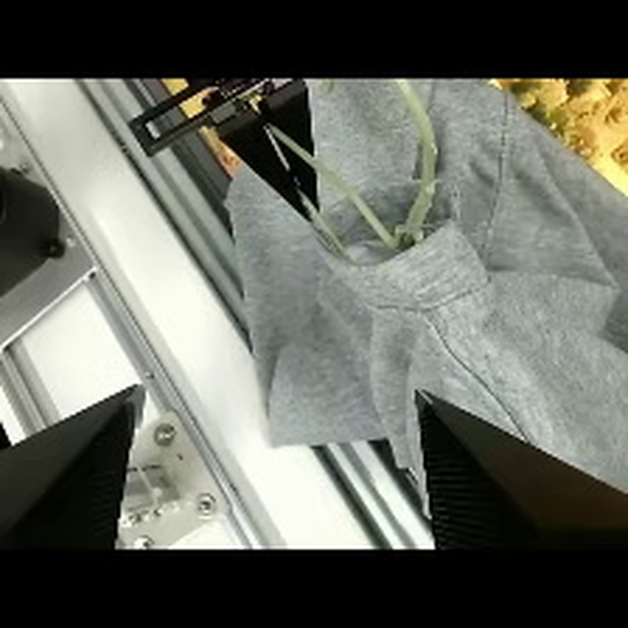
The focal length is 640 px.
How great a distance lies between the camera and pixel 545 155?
497mm

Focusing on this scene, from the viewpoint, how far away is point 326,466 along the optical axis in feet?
1.755

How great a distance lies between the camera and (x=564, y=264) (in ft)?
1.573

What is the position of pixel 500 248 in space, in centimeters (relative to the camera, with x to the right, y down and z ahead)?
(17.4, -7.6, 49.2)

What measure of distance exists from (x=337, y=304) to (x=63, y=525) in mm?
429

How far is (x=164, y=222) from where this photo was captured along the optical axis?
24.52 inches

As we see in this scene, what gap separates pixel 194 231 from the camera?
2.009 feet

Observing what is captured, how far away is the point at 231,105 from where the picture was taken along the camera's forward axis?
1.172 feet

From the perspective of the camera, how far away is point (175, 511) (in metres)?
0.552

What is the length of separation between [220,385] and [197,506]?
0.106 m

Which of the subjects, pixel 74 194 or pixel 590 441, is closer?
pixel 590 441

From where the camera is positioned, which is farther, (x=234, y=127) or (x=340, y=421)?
(x=340, y=421)

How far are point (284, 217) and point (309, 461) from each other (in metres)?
0.212

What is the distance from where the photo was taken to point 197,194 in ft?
2.028

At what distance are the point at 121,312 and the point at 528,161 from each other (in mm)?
379

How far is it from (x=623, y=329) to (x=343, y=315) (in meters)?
0.203

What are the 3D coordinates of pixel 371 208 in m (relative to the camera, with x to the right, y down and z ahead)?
(0.080, -0.112, 0.520)

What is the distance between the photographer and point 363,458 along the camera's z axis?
52.3 cm

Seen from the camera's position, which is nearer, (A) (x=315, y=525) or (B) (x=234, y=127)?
(B) (x=234, y=127)

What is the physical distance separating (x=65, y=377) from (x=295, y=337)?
247 millimetres

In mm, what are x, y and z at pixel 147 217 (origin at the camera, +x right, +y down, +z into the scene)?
(-123, -127, 631)
